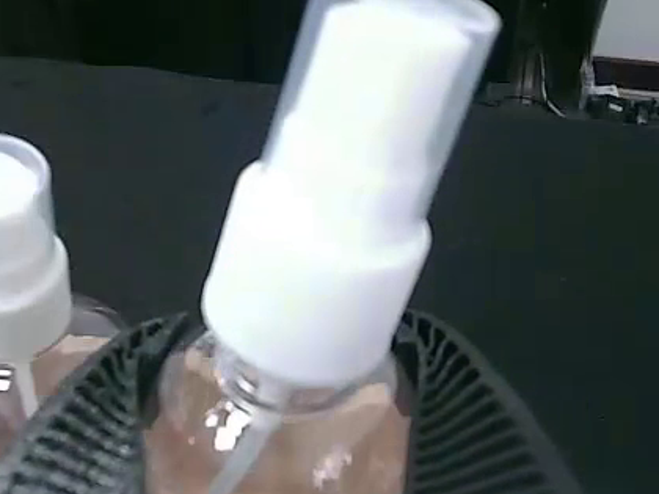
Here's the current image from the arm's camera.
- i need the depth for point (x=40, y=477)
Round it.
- 0.09 m
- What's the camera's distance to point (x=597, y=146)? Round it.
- 0.35 m
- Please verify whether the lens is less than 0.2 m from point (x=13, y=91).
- no
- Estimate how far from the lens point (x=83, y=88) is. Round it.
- 0.38 m
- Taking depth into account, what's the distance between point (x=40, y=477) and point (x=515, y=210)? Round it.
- 0.27 m
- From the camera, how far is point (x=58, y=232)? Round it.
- 0.31 m
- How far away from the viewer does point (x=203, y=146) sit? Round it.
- 0.34 m
